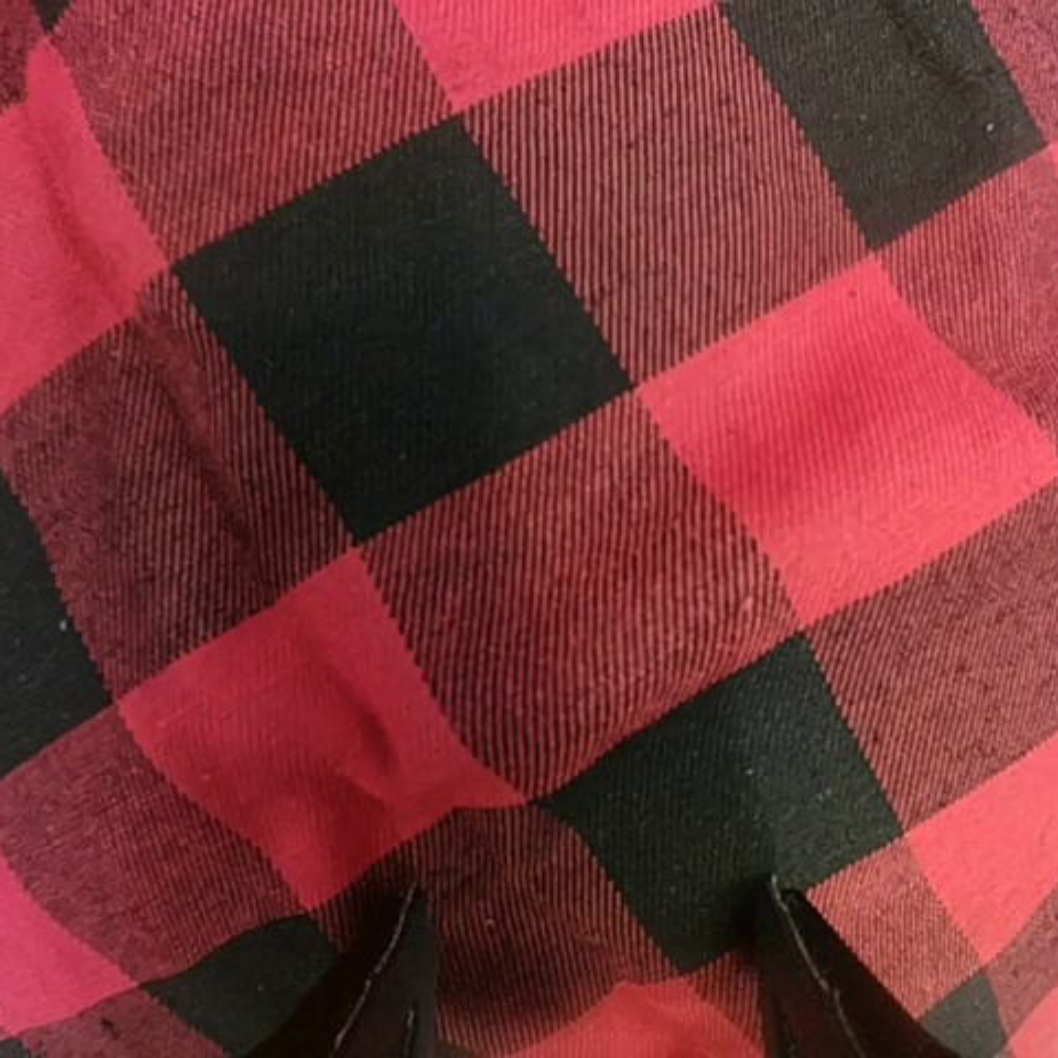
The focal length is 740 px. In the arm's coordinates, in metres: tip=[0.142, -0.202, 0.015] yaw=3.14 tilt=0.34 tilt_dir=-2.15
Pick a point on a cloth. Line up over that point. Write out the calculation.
Cloth: pixel (578, 468)
Where the gripper would land: (595, 929)
Error right in the image ≈ 0.000 m
Error up in the image ≈ 0.062 m
Image right, in the arm's axes = (cos(yaw), sin(yaw)) = (cos(3.14), sin(3.14)) = (-1.000, 0.002)
Image up, in the arm's axes = (-sin(yaw), cos(yaw)) = (-0.002, -1.000)
Move = error right × image right + error up × image up = 0.000 × (-1.000, 0.002) + 0.062 × (-0.002, -1.000) = (0.000, -0.062) m
Target = tip + move = (0.142, -0.202) + (0.000, -0.062) = (0.142, -0.264) m
Length of the move = √(0.000² + (-0.062)²) = 0.062 m
Lined up before the move (within 0.02 m)? 0.062 ≥ 0.02, so no
